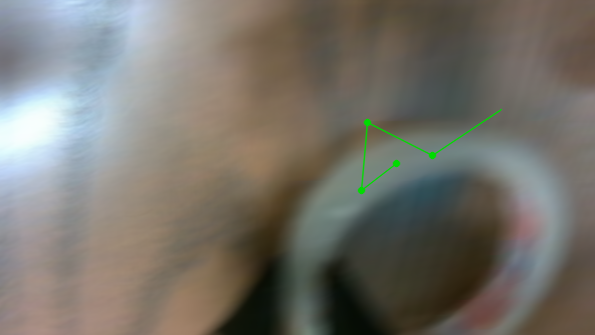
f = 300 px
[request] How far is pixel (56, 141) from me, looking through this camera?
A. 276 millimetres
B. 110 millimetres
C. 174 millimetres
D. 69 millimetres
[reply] D
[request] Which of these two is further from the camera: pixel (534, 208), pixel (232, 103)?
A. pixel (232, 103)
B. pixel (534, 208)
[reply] B
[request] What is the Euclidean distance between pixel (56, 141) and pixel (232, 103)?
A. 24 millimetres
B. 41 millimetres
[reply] B
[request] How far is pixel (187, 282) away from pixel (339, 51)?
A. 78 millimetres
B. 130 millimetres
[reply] A
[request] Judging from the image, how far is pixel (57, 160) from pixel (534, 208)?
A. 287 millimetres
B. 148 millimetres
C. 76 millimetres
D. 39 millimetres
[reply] B
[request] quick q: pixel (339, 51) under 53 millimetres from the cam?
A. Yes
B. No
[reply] B
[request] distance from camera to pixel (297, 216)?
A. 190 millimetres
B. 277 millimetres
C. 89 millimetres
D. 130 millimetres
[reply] C
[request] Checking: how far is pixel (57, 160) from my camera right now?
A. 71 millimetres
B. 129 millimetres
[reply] A
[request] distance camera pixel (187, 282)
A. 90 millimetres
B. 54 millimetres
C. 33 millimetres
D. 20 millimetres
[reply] A
